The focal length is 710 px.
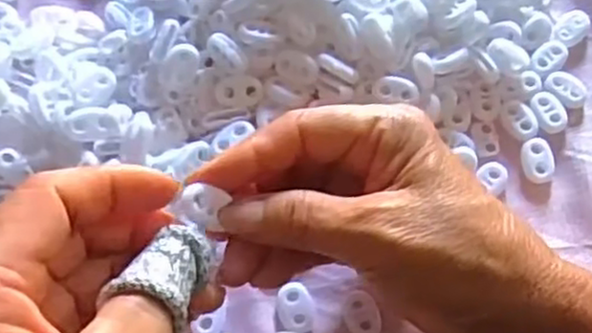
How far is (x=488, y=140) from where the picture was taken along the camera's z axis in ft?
1.12

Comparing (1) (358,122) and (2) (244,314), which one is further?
(2) (244,314)

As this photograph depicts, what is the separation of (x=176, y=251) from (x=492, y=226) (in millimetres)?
113

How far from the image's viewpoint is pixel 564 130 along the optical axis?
337mm

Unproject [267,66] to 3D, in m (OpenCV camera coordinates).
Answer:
(-0.013, -0.048, 0.351)

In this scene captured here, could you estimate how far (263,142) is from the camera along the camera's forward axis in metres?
0.27

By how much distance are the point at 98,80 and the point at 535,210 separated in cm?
21.6

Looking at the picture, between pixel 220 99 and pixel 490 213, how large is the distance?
149 mm

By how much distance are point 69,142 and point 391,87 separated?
15.1 cm

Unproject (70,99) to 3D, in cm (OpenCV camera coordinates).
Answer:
(-10.3, -3.1, 35.7)

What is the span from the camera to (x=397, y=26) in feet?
1.11

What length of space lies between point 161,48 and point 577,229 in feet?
0.71

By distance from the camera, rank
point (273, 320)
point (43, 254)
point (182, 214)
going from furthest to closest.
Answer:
1. point (273, 320)
2. point (182, 214)
3. point (43, 254)

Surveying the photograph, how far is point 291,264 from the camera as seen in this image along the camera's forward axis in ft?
0.94

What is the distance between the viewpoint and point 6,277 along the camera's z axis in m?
0.22

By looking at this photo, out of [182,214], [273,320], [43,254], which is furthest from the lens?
[273,320]

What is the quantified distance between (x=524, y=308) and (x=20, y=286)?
0.17 metres

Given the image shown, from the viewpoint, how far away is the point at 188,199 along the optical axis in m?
0.27

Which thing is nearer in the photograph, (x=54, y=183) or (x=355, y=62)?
(x=54, y=183)

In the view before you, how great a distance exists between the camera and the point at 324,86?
1.148 feet

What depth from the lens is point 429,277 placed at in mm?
251

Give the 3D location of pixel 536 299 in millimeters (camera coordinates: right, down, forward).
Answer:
(88, 49, 253)
